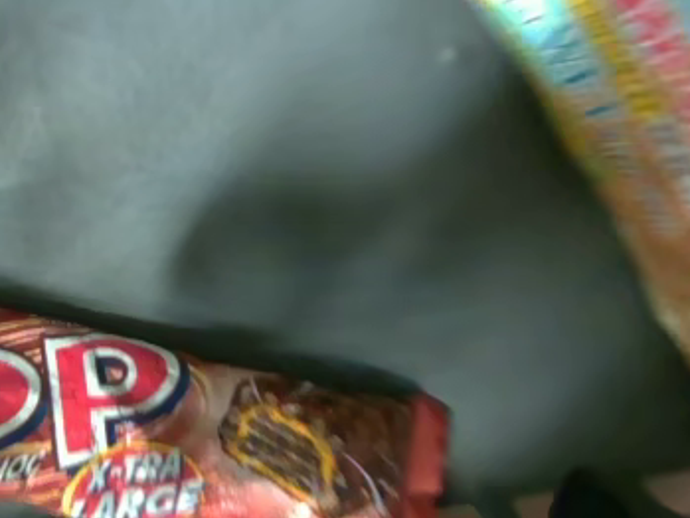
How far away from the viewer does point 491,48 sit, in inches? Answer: Point 491,48 sits about 6.2 inches away.
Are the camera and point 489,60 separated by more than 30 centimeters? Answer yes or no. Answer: no
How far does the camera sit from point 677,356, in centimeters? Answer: 19.1 centimeters.
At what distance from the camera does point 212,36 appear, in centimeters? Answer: 14.5 centimeters from the camera.
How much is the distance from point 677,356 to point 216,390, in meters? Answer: Close to 0.127 meters.
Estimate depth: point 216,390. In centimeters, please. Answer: The depth is 15.4 centimeters.
